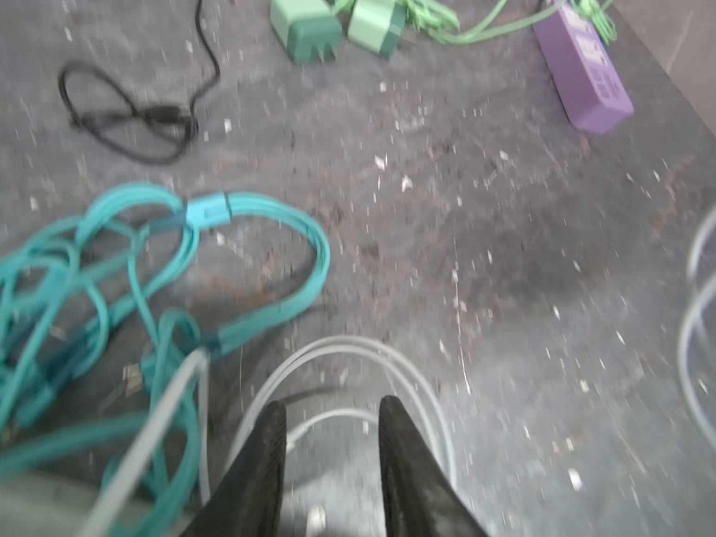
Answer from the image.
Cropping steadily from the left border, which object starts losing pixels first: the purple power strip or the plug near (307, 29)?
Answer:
the plug
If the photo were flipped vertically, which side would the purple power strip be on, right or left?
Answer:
right
